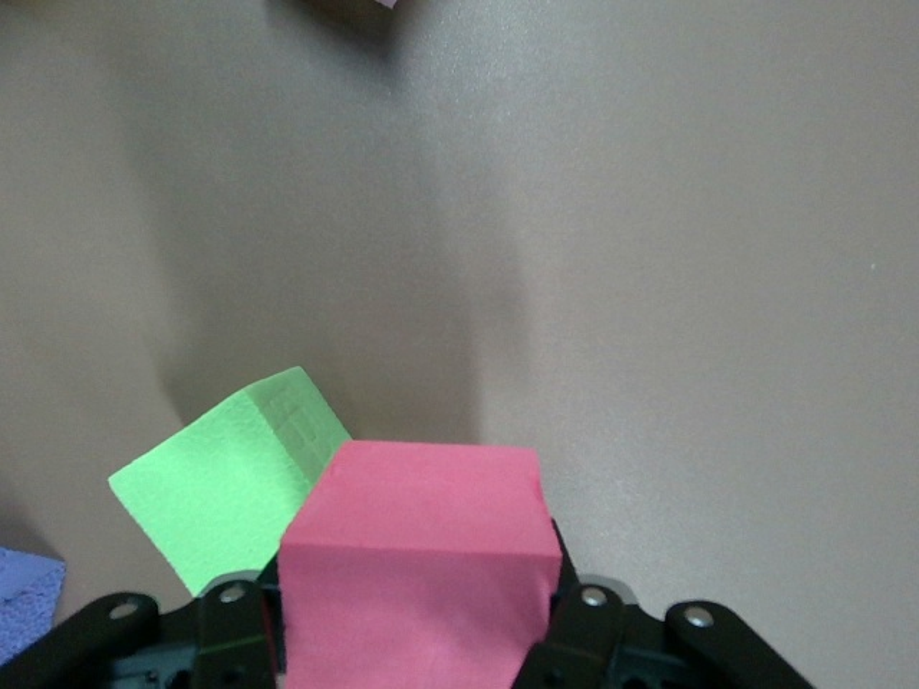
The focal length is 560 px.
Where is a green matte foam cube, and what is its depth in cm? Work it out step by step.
Pixel: (231, 495)
Edges: (155, 544), (337, 419)
Apparent span = √((337 − 155)² + (544 − 419)²) = 221 px
True span ≈ 7.7 cm
Depth = focal length × true span / apparent span = 560 × 7.7 / 221 = 19.5 cm
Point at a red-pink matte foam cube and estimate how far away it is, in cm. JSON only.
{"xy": [420, 567], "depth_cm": 11.4}
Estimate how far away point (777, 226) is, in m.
0.226
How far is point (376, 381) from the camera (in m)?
0.238
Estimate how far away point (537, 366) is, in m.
0.235
